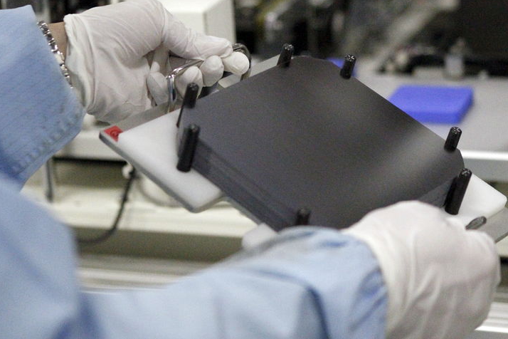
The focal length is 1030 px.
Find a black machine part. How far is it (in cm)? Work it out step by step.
Location: (315, 147)
Opposite edges: (181, 125), (460, 170)
Apparent size = √((460 - 181)² + (170 - 125)²) = 283 px
Real size ≈ 17.5 cm
Distance from the camera = focal length × real size / apparent size = 1030 × 17.5 / 283 = 63.7 cm
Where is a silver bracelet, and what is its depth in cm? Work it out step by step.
Location: (55, 50)
Opposite edges: (40, 21), (72, 87)
Apparent size = √((72 - 40)² + (87 - 21)²) = 73 px
Real size ≈ 5.1 cm
Distance from the camera = focal length × real size / apparent size = 1030 × 5.1 / 73 = 72.0 cm
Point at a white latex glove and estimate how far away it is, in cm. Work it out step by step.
Location: (137, 56)
Opposite edges: (66, 59), (244, 55)
Apparent size = √((244 - 66)² + (59 - 55)²) = 178 px
Real size ≈ 13.0 cm
Distance from the camera = focal length × real size / apparent size = 1030 × 13.0 / 178 = 75.2 cm
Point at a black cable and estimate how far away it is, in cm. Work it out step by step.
Location: (117, 216)
Opposite edges: (92, 243), (135, 169)
Apparent size = √((135 - 92)² + (243 - 169)²) = 86 px
Real size ≈ 8.0 cm
Distance from the camera = focal length × real size / apparent size = 1030 × 8.0 / 86 = 95.8 cm
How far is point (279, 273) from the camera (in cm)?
54.7
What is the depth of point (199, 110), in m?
0.64
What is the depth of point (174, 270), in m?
1.00
